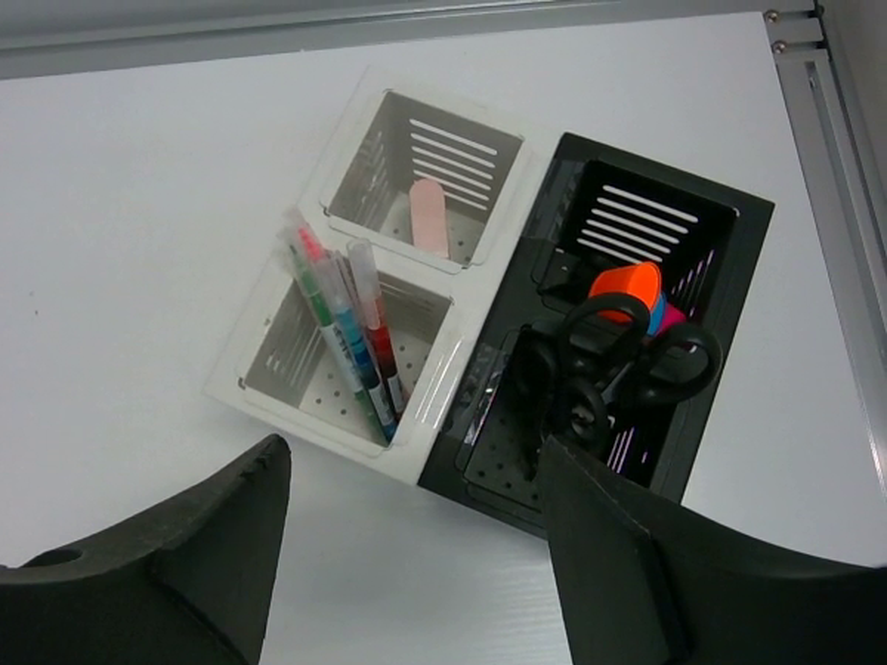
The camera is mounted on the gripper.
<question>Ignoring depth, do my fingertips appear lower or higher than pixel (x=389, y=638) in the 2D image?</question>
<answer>Higher</answer>
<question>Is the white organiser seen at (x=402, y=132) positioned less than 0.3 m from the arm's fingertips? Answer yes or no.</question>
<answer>Yes</answer>
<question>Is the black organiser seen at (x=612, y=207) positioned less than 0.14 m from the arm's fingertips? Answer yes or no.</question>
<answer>No</answer>
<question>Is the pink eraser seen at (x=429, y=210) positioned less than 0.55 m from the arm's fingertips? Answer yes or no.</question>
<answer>Yes</answer>
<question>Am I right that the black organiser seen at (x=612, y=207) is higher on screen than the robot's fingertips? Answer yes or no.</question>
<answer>Yes</answer>
